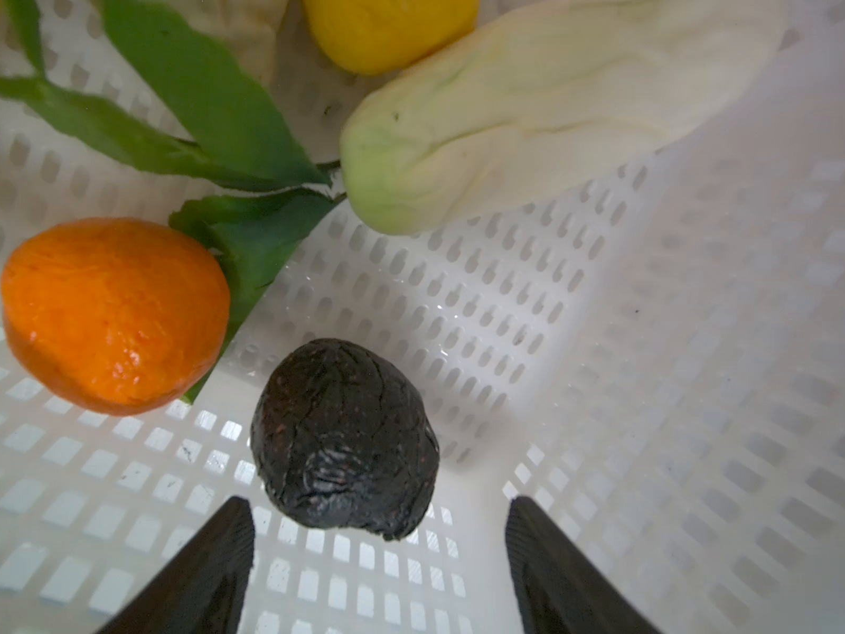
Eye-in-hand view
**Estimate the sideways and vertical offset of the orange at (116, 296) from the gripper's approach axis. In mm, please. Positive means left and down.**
[68, -51]

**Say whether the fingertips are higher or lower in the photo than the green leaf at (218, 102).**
lower

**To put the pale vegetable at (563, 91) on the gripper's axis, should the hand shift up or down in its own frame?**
up

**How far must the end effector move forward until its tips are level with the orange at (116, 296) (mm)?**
25

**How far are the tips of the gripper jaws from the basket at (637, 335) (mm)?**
130

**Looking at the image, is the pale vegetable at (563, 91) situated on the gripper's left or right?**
right

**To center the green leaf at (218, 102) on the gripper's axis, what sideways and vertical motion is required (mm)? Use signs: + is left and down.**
[35, -92]

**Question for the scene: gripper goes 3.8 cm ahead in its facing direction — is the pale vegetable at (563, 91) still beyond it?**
yes

